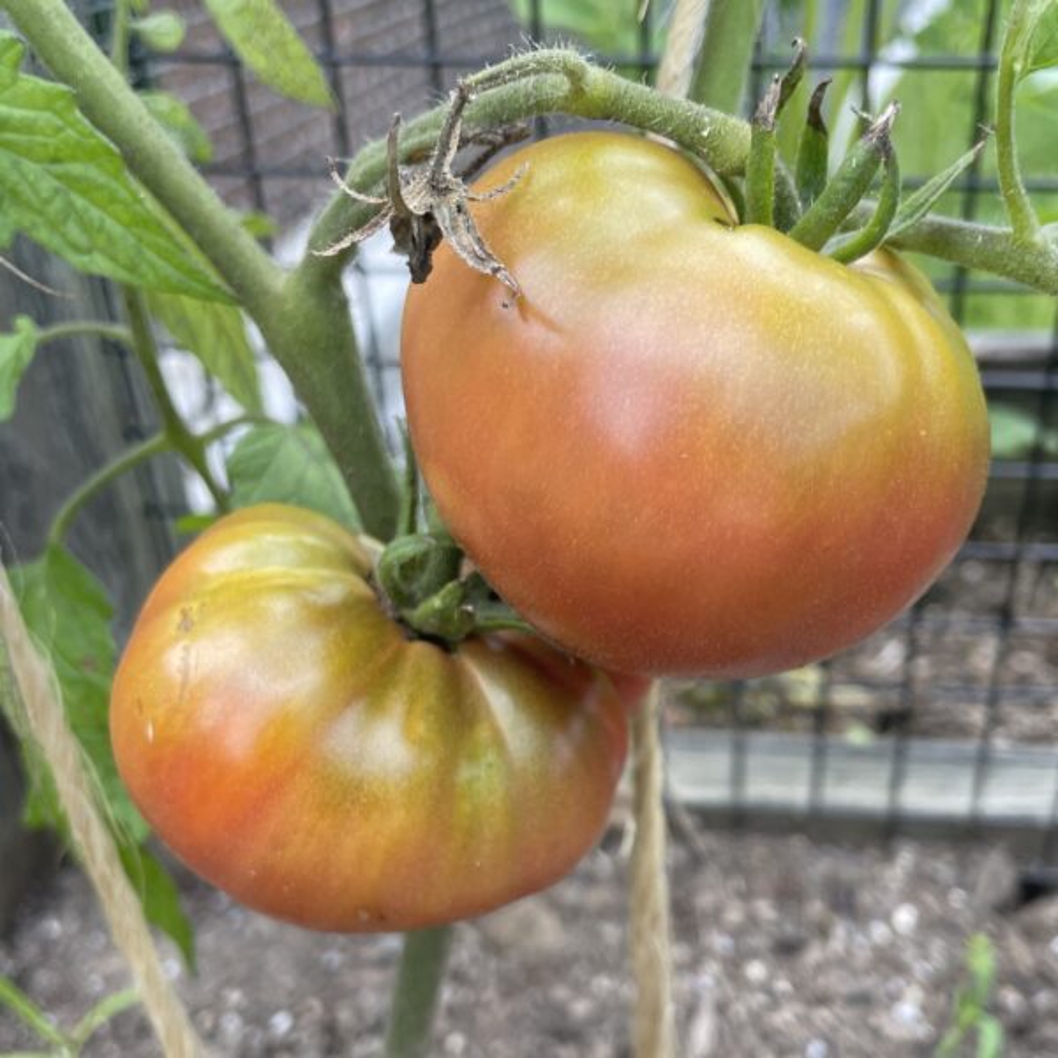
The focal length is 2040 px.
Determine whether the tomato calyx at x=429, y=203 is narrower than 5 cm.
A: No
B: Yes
B
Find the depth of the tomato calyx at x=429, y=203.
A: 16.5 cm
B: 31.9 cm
B
